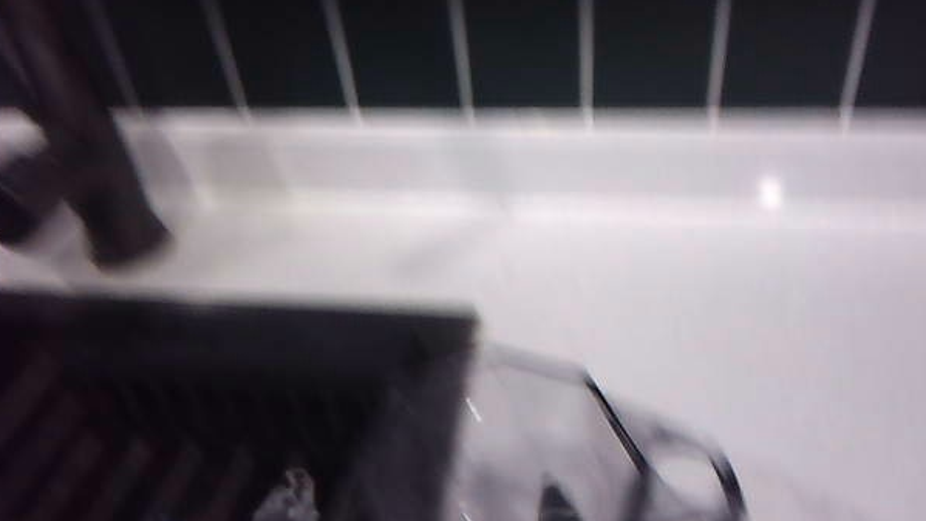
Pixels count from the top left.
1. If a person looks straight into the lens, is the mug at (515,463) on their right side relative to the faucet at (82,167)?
no
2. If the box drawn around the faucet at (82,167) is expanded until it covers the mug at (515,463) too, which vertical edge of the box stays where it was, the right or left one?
left
